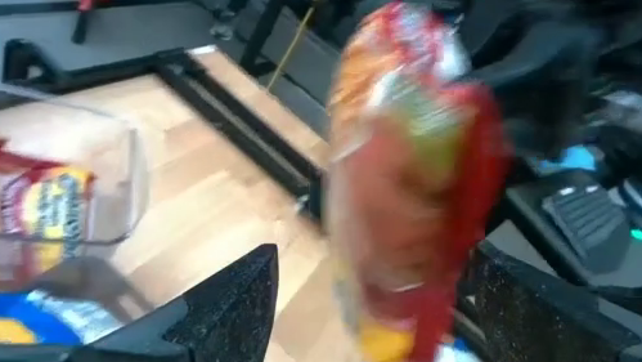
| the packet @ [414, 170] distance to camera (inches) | 4.2 |
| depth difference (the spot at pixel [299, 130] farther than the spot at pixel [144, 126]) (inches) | 7.0 |
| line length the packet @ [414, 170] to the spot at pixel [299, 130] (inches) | 25.6 |
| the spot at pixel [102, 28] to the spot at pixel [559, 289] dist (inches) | 95.8 |
